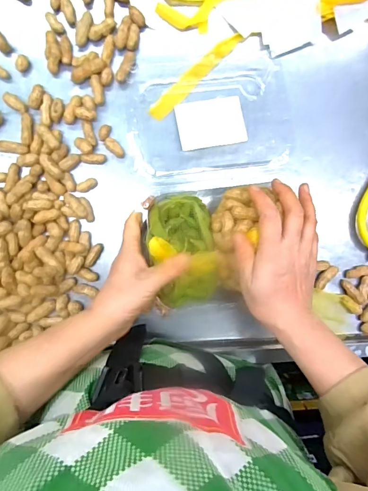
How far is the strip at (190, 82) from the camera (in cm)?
42.5
